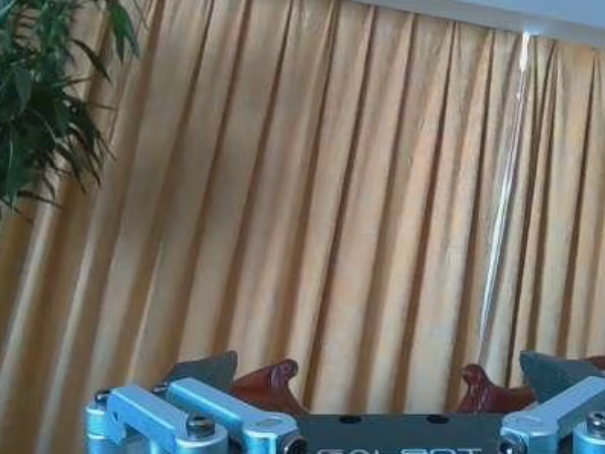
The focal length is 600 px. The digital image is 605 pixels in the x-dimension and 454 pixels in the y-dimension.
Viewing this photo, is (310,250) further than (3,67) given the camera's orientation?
Yes

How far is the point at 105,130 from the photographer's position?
2.44 meters

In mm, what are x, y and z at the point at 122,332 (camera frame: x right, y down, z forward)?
(-686, 407, 2363)

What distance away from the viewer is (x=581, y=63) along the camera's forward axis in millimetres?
2490

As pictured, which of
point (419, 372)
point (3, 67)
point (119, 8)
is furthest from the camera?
point (419, 372)

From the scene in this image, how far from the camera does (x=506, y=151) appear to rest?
2.40m

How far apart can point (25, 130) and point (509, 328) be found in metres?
1.81

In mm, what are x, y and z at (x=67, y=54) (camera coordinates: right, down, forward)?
(-735, -544, 1943)

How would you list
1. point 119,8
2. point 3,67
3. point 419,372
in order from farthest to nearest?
point 419,372 > point 119,8 > point 3,67

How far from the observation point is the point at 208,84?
8.132 feet

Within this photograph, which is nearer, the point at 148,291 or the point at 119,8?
the point at 119,8

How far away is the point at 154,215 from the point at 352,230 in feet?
2.56

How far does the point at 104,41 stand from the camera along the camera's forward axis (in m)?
2.50

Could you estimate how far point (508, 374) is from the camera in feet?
7.43

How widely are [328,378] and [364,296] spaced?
343 millimetres

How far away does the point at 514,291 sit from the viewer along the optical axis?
7.630 feet

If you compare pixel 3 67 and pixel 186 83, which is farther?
pixel 186 83

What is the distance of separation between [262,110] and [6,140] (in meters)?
1.02

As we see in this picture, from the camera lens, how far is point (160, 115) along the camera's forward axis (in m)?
2.46

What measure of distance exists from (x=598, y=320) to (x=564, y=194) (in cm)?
53.1

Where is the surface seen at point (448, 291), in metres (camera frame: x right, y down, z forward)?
(0.570, 0.253, 2.307)

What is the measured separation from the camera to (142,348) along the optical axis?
7.748 feet

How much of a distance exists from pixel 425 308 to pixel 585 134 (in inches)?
39.86
